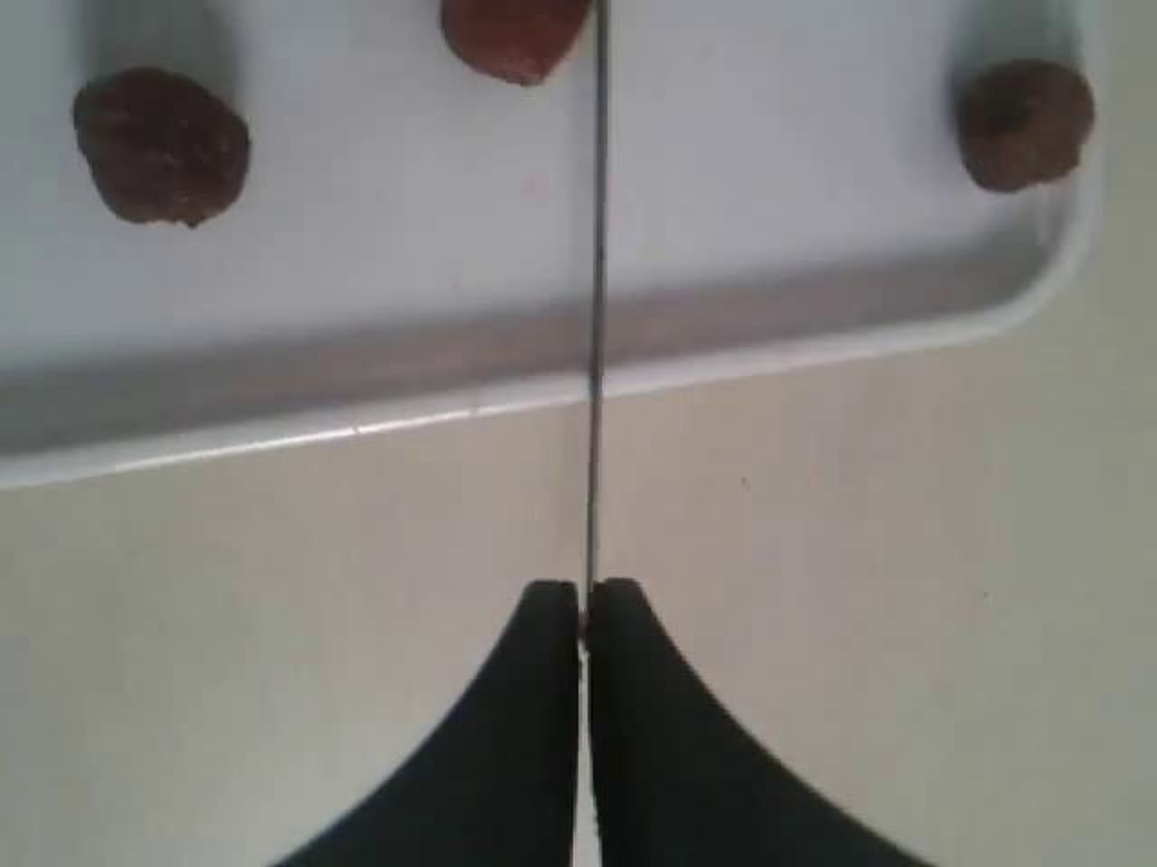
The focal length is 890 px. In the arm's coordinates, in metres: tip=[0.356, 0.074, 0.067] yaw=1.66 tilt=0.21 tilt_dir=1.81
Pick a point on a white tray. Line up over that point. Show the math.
White tray: pixel (395, 275)
Where the gripper would land: (502, 438)
Gap right in the picture ≈ -0.022 m
Gap up in the picture ≈ 0.035 m
Picture right, in the arm's axes = (cos(yaw), sin(yaw)) = (cos(1.66), sin(1.66)) = (-0.089, 0.996)
Picture up, in the arm's axes = (-sin(yaw), cos(yaw)) = (-0.996, -0.089)
Move = gap right × picture right + gap up × picture up = -0.022 × (-0.089, 0.996) + 0.035 × (-0.996, -0.089) = (-0.033, -0.025) m
New position = tip + move = (0.356, 0.074) + (-0.033, -0.025) = (0.323, 0.049) m
Distance to move = √((-0.033)² + (-0.025)²) = 0.041 m
Lined up to begin with (within 0.02 m)? 0.041 ≥ 0.02, so no
